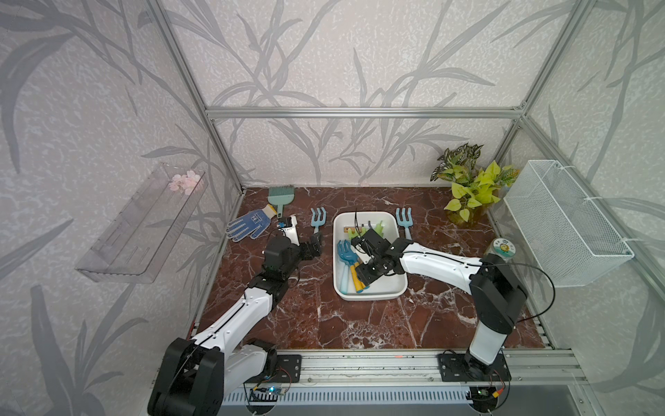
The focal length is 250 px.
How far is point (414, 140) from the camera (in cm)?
108.3
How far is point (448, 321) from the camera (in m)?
0.841
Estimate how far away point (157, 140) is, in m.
0.755
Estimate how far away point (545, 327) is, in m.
0.871
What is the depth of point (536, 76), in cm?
87.5
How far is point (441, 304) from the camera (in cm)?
87.6
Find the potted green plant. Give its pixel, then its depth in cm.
(473, 188), 91.1 cm
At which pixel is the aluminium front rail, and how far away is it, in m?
(340, 367), 0.764 m
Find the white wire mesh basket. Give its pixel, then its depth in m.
(565, 251), 0.945 m
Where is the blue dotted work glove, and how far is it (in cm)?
(257, 221), 109.9 cm
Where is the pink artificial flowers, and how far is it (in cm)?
(185, 183), 78.3 cm
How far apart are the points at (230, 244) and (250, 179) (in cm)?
35.5
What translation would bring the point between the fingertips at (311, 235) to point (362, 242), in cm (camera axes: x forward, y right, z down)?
-13.3, 16.3, 0.4
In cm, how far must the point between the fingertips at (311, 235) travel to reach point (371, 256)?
23.2
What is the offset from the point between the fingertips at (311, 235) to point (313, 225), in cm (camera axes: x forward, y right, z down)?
23.2, -2.9, -2.0
